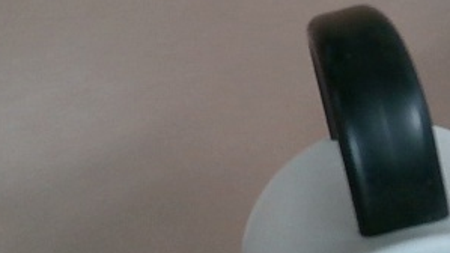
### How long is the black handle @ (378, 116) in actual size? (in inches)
1.6 in

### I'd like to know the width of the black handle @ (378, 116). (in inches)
0.7 in

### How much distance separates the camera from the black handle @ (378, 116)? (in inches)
3.9 in

